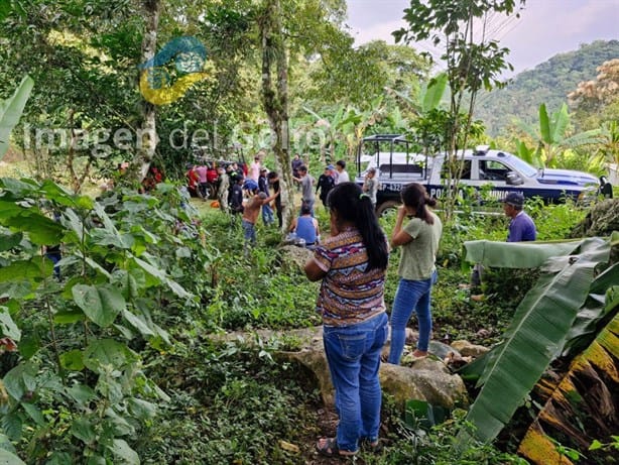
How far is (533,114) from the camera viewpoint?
38.6 m

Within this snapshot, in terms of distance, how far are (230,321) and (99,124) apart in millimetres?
3621

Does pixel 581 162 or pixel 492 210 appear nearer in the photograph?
pixel 492 210

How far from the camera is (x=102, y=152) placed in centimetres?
686

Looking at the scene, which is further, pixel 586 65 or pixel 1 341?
pixel 586 65

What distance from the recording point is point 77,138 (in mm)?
6879

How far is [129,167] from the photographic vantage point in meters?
5.74

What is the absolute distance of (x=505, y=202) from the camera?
16.1ft

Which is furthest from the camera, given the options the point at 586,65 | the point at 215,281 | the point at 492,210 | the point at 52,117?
the point at 586,65

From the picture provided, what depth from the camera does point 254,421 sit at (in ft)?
10.0

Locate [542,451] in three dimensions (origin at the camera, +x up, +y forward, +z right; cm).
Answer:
(-110, 231, 118)

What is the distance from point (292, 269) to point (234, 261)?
0.86m

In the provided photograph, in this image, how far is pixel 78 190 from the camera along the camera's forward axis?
671cm

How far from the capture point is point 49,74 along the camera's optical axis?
604cm

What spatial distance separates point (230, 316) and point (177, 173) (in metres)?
3.34

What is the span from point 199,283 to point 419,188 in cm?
217

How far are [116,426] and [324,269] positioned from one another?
50.8 inches

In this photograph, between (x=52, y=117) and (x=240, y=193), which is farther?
(x=240, y=193)

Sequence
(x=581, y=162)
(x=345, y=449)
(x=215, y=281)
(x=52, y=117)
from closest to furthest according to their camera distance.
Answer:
1. (x=345, y=449)
2. (x=215, y=281)
3. (x=52, y=117)
4. (x=581, y=162)

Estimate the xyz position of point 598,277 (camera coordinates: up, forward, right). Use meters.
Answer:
(-0.29, 2.93, 1.85)

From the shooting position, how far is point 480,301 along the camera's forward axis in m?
5.56

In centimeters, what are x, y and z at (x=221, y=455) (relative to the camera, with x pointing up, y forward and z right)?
(-129, 266, -51)

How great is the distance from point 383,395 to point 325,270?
1251 mm
